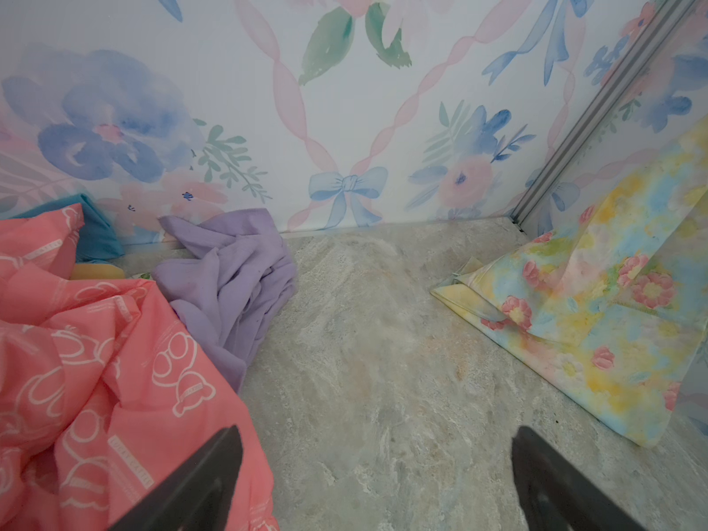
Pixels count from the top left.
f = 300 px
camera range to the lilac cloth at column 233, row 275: 366 mm
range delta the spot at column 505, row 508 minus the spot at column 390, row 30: -57 mm
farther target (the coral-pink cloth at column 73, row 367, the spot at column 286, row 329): the spot at column 286, row 329
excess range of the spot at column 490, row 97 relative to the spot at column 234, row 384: 239 mm
